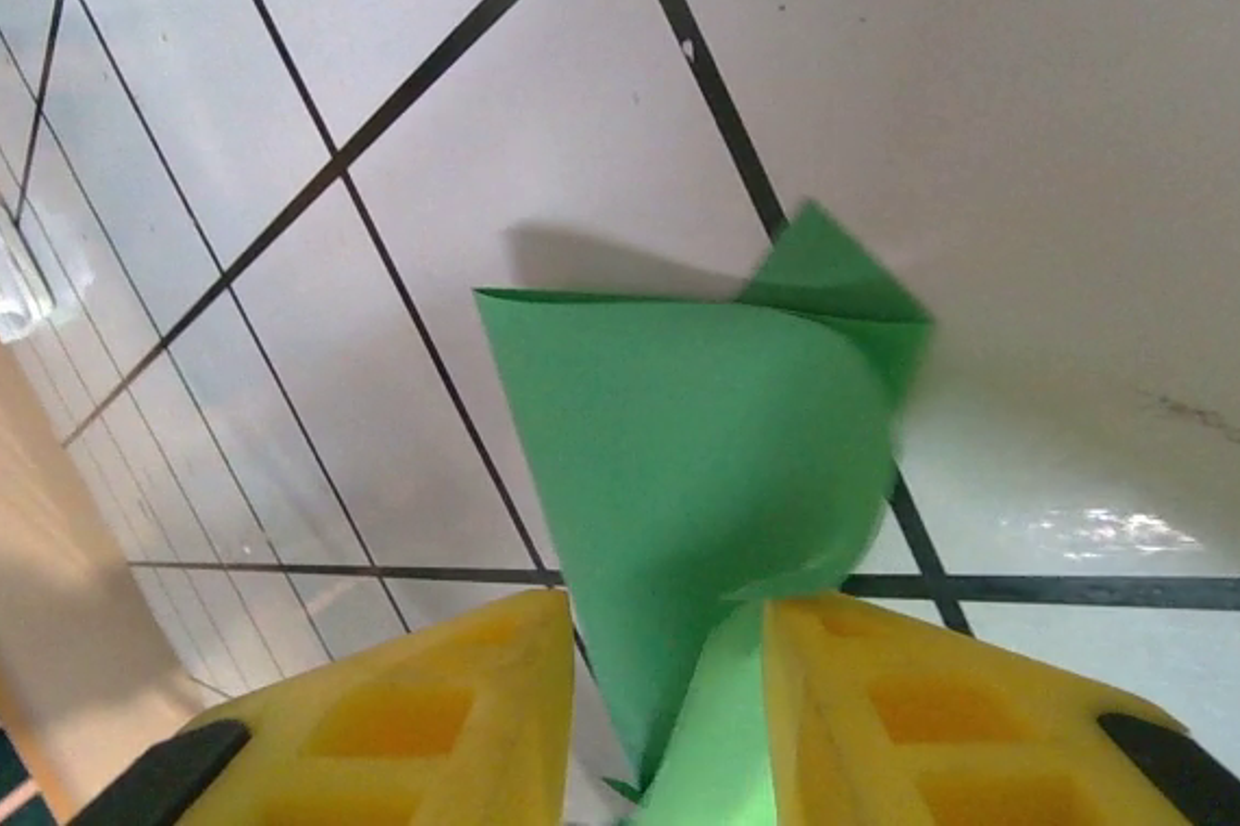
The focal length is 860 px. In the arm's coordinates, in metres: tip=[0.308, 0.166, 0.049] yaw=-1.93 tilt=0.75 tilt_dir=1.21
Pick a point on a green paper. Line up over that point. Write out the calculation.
Green paper: at (705, 440)
Where the gripper would land: (841, 479)
Gap right in the image ≈ -0.022 m
Gap up in the image ≈ -0.002 m
Image right, in the arm's axes = (cos(yaw), sin(yaw)) = (cos(-1.93), sin(-1.93)) = (-0.352, -0.936)
Image up, in the arm's axes = (-sin(yaw), cos(yaw)) = (0.936, -0.352)
Move = gap right * image right + gap up * image up = -0.022 * (-0.352, -0.936) + (-0.002) * (0.936, -0.352) = (0.006, 0.021) m
Goal = tip + move = (0.308, 0.166) + (0.006, 0.021) = (0.314, 0.187) m
Distance to move = sqrt(0.006^2 + 0.021^2) = 0.022 m
Lined up before the move (within 0.02 m)? 0.022 >= 0.02, so no
